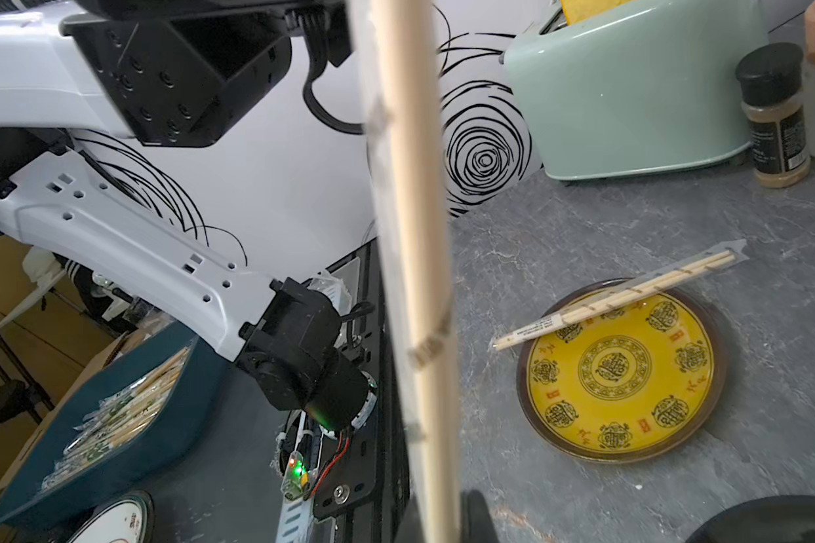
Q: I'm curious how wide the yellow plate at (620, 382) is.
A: 14.1 cm
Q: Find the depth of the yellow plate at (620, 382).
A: 32.9 cm
